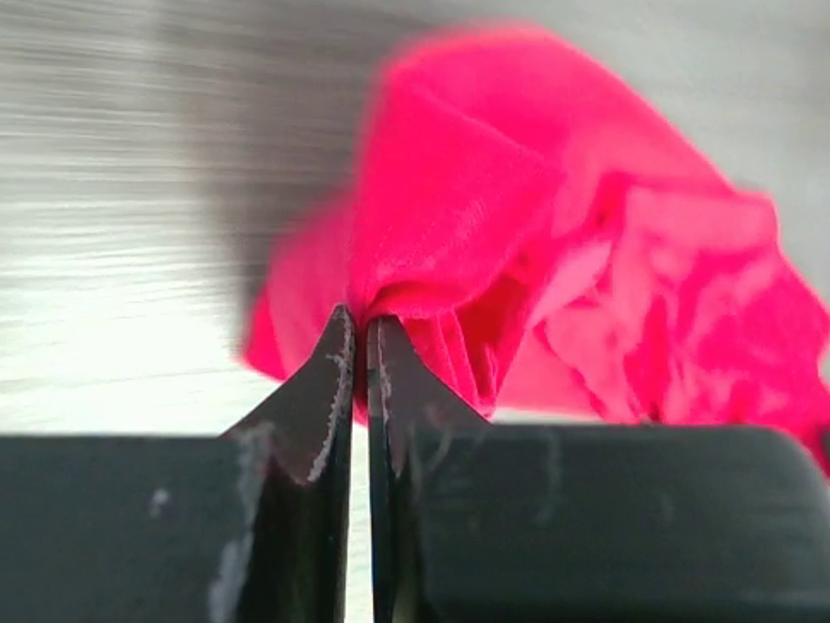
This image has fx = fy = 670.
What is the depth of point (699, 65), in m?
0.423
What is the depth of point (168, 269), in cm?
30.8
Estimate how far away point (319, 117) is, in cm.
32.2
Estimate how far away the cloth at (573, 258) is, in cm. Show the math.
Physical size ≈ 21.0 cm
Endpoints: (548, 411), (606, 71)
Apparent size = √((606 − 548)² + (411 − 71)²) = 345 px
Distance = focal length × physical size / apparent size = 670 × 21.0 / 345 = 40.8 cm
